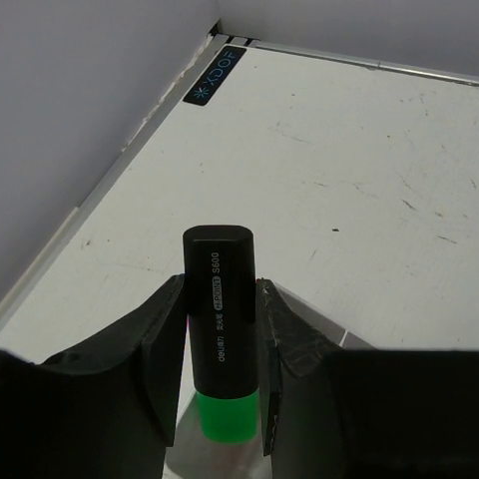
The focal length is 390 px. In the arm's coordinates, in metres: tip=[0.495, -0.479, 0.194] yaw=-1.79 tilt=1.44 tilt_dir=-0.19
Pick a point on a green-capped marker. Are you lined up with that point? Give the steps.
Green-capped marker: at (219, 289)
Spot straight below the gripper: (221, 287)
Offset right in the picture ≈ 0.002 m
Offset up in the picture ≈ -0.008 m
Picture right, in the arm's axes = (cos(yaw), sin(yaw)) = (cos(-1.79), sin(-1.79)) = (-0.217, -0.976)
Picture up, in the arm's axes = (-sin(yaw), cos(yaw)) = (0.976, -0.217)
Move = offset right × picture right + offset up × picture up = 0.002 × (-0.217, -0.976) + (-0.008) × (0.976, -0.217) = (-0.008, 0.000) m
Target = tip + move = (0.495, -0.479) + (-0.008, 0.000) = (0.487, -0.479) m
Length of the move = √((-0.008)² + 0.000²) = 0.008 m
Lined up (within 0.02 m)? 0.008 < 0.02, so yes
